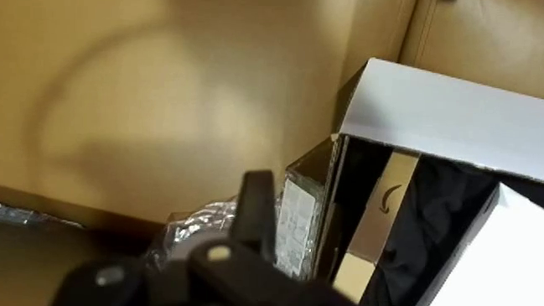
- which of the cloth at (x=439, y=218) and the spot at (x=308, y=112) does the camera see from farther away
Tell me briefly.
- The spot at (x=308, y=112) is deeper.
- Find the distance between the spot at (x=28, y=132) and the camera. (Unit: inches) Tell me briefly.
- It's about 33.1 inches away.
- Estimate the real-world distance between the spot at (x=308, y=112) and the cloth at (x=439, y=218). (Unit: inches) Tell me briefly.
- Looks like 9.8 inches.
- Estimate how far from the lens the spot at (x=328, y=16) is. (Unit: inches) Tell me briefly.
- 29.6 inches or so.
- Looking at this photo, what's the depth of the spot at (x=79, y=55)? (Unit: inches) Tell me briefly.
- 31.4 inches, roughly.
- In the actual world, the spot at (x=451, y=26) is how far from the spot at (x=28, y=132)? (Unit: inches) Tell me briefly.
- Close to 22.3 inches.
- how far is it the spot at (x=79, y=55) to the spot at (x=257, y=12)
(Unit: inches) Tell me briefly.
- Looks like 9.2 inches.
